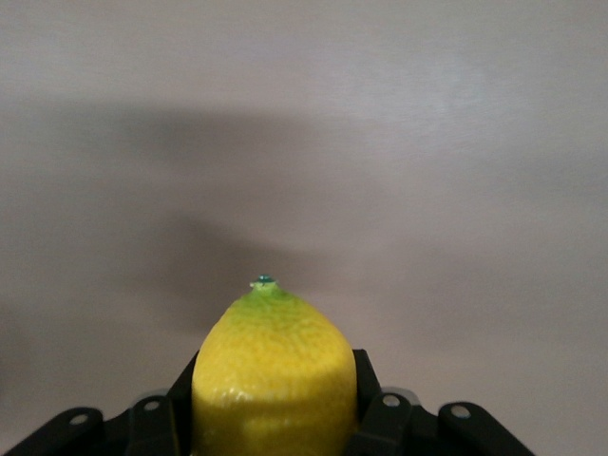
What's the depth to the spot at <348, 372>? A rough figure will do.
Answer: 5 inches
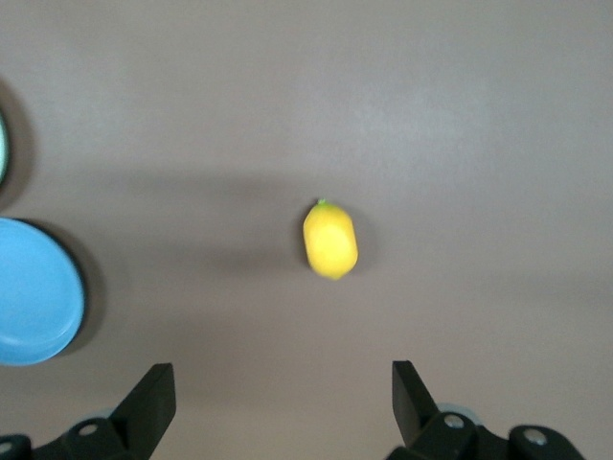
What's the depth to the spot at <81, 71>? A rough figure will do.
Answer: 17 inches
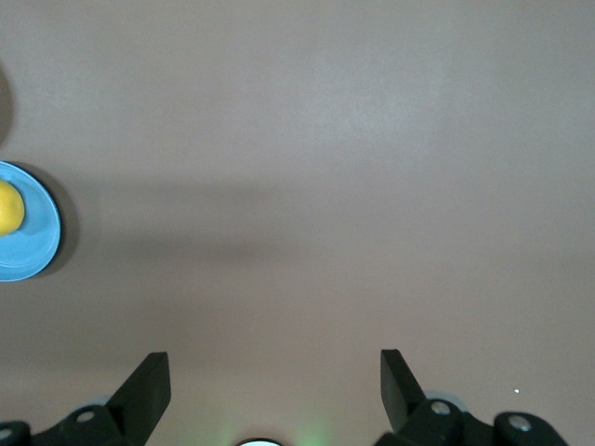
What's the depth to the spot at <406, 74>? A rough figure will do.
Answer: 21 inches
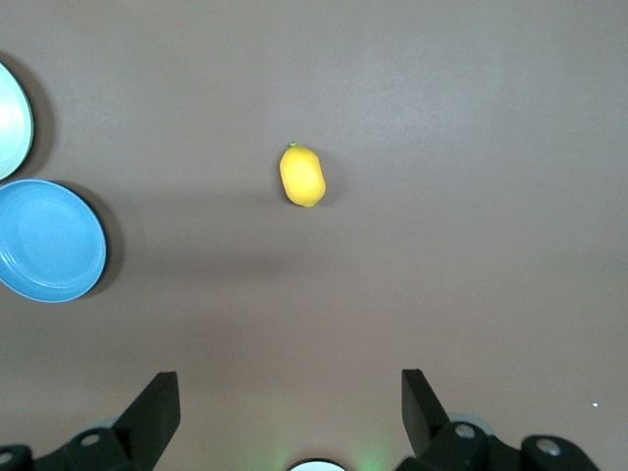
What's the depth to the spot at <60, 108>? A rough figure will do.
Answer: 22 inches
